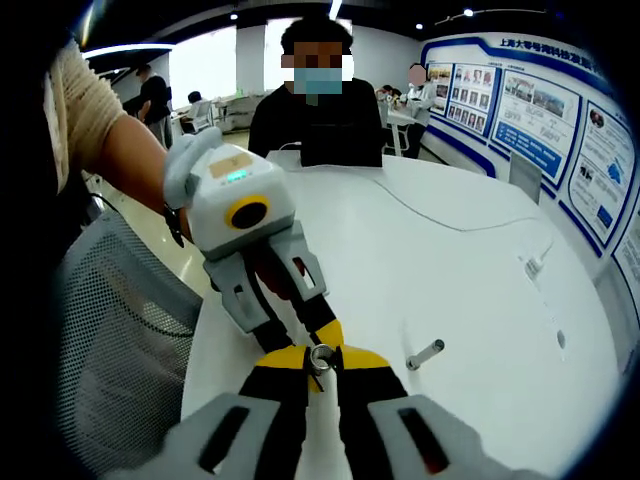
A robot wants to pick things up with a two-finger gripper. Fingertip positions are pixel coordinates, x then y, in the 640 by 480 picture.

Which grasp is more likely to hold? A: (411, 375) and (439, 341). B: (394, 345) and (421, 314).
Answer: A

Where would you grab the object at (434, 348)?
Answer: [[424, 343], [425, 368]]

